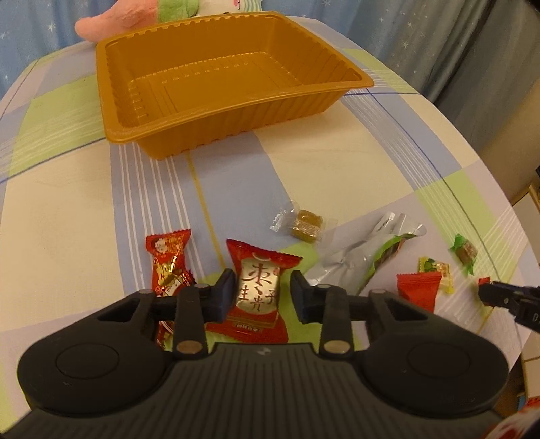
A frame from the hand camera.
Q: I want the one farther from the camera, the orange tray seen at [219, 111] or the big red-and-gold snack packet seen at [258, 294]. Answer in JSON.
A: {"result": "orange tray"}
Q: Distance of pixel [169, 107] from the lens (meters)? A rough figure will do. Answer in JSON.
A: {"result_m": 0.25}
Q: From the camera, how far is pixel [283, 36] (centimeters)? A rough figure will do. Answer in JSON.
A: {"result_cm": 31}
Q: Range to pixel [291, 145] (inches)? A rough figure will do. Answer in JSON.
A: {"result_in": 10}
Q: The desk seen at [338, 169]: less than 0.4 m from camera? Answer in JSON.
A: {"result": true}
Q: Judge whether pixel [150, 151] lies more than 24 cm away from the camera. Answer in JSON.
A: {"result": false}
